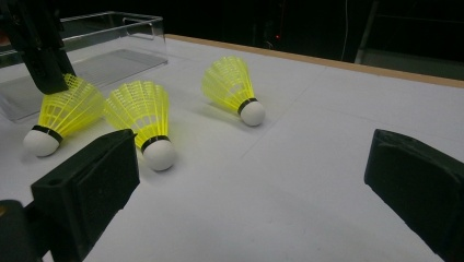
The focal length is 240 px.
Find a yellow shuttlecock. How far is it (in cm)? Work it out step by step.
Location: (225, 82)
Edge pixels: (214, 101), (252, 86)
Size in pixels = √((252 - 214)² + (101 - 86)²) = 41 px
Physical size ≈ 4.6 cm
Depth = focal length × physical size / size in pixels = 240 × 4.6 / 41 = 26.9 cm
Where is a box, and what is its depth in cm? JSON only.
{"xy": [115, 44], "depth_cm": 34.8}
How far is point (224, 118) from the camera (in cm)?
27.6
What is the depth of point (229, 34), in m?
1.575
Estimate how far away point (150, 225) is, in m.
0.164
